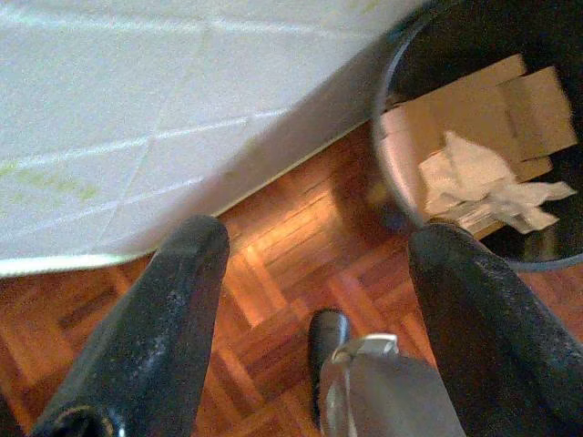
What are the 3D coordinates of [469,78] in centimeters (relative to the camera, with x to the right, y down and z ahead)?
(23.9, -19.3, 49.0)

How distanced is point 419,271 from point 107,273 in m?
0.68

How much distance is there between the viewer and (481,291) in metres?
0.07

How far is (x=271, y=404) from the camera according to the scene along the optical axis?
25.12 inches

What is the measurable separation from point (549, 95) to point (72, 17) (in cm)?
50.6

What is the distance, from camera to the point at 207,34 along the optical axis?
0.23 metres

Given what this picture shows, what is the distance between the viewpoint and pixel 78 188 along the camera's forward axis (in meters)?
0.31

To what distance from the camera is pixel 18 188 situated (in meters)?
0.27

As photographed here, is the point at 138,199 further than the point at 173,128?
Yes

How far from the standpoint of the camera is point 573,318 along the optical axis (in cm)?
62.9

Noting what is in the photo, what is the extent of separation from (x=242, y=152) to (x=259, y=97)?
0.11m

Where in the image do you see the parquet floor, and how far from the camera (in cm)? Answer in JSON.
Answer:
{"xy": [273, 273], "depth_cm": 65.8}

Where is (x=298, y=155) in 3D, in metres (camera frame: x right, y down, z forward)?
(0.010, -0.109, 0.609)

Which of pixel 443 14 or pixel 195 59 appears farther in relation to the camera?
pixel 443 14

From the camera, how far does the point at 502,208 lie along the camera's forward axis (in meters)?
0.46

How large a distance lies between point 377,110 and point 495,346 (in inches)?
13.80

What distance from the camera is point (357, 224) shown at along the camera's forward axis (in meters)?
0.65

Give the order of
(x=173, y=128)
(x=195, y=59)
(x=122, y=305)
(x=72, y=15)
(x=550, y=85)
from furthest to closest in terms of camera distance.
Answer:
(x=550, y=85) → (x=173, y=128) → (x=195, y=59) → (x=72, y=15) → (x=122, y=305)
